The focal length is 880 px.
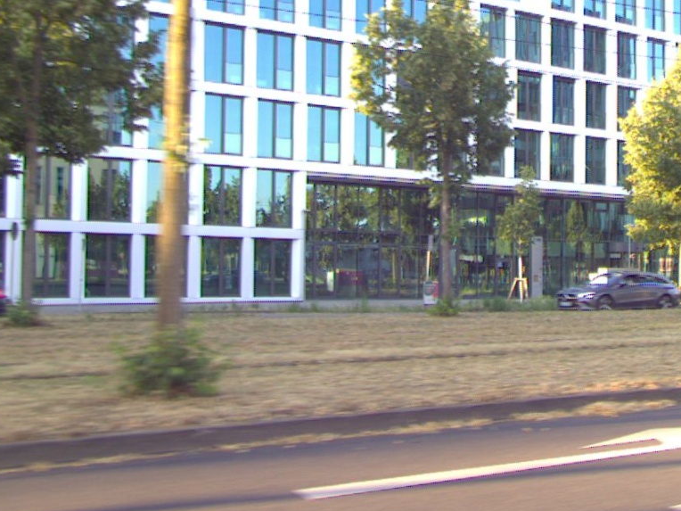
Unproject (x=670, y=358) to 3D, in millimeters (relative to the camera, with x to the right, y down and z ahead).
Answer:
(4099, 1226, 10547)

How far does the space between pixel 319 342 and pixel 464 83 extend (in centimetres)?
925

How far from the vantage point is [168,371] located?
800 centimetres

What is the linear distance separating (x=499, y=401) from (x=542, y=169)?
46384 mm

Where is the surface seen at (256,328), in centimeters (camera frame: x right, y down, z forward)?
(-159, 136, 1720)

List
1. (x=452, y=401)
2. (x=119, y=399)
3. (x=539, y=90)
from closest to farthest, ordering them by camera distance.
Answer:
(x=119, y=399) < (x=452, y=401) < (x=539, y=90)

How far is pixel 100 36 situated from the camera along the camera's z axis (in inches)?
732

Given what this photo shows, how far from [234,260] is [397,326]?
28331 mm

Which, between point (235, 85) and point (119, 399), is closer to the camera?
point (119, 399)

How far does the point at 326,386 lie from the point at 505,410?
1715mm

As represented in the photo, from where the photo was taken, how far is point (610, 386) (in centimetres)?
867

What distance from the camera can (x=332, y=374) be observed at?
9.60 meters

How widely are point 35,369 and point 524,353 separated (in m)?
6.16

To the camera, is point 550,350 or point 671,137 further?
point 671,137

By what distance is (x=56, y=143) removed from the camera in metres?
28.0

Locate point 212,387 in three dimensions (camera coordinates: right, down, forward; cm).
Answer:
(-115, 115, 816)

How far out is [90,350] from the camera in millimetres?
12890

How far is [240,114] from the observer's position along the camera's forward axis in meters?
44.8

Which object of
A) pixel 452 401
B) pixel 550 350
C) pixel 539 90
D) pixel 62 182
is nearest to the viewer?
pixel 452 401

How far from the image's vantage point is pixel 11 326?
16.9 metres

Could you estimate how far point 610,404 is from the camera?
833 centimetres

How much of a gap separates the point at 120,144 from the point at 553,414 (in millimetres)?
36681

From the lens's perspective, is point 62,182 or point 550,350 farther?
point 62,182
